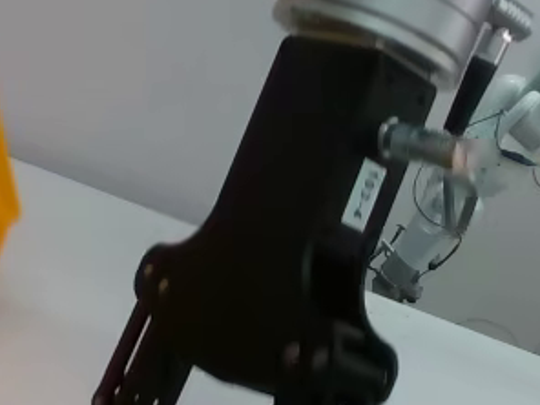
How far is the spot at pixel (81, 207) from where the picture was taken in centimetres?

Around 73.6 cm.

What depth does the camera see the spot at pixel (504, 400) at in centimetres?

Around 65.1 cm.

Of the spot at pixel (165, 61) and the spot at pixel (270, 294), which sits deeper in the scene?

The spot at pixel (165, 61).

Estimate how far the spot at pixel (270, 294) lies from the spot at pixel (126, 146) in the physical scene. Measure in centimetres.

Around 52.3 cm.

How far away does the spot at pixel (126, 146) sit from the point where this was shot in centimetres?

Around 81.5 cm.

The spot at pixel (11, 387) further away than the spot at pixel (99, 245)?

No.

